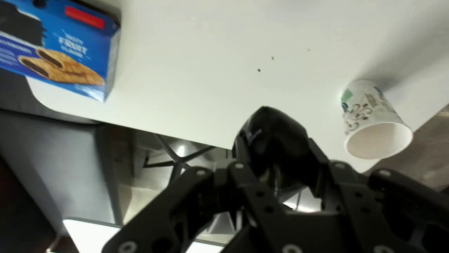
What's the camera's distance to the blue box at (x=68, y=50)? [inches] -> Approximately 14.7 in.
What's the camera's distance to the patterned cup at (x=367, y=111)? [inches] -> Approximately 14.8 in.
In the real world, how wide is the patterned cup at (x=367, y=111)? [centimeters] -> About 12.2 cm across.
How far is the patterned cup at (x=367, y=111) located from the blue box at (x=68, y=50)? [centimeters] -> 44.3 cm
